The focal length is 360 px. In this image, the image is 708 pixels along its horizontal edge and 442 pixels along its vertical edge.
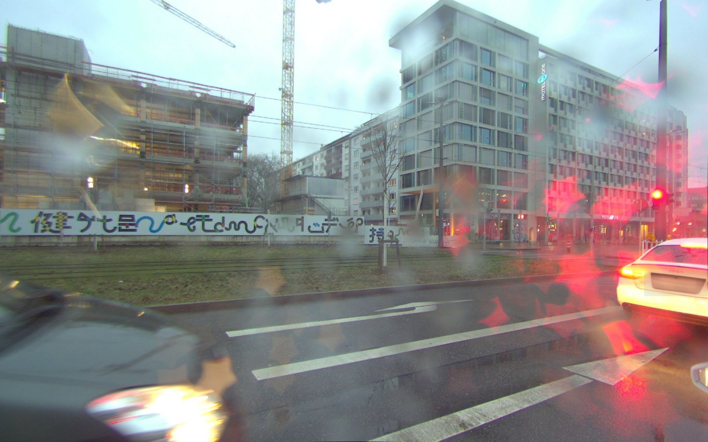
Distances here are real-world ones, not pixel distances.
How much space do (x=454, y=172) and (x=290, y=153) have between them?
29315 mm

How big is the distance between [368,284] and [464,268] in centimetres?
511

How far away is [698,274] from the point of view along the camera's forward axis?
16.1 ft

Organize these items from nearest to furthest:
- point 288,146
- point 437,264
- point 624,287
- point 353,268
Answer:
point 624,287
point 353,268
point 437,264
point 288,146

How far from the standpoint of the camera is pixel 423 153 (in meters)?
61.0

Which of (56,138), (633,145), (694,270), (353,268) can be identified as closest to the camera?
(694,270)

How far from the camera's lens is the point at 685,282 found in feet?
16.4

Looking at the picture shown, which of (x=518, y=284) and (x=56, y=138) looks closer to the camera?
(x=518, y=284)

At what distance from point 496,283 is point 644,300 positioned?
4136mm

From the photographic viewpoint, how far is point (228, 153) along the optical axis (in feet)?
169

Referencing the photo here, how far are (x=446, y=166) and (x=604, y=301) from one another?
173ft

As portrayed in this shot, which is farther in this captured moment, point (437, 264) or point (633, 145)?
point (633, 145)

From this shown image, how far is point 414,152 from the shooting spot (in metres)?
62.9

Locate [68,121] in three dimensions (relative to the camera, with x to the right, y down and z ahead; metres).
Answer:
(-28.29, -9.68, 35.67)

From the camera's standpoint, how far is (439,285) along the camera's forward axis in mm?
8736

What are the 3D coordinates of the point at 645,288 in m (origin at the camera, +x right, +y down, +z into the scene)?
(4.27, 0.93, 5.38)

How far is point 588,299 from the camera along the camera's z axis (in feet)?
19.0

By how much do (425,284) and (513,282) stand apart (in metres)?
2.71

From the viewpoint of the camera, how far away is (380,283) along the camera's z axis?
8.02 meters

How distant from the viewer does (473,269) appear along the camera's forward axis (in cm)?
1187

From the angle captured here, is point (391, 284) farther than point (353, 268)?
No

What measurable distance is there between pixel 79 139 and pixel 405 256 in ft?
120

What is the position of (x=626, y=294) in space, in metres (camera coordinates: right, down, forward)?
(4.14, 1.04, 5.58)
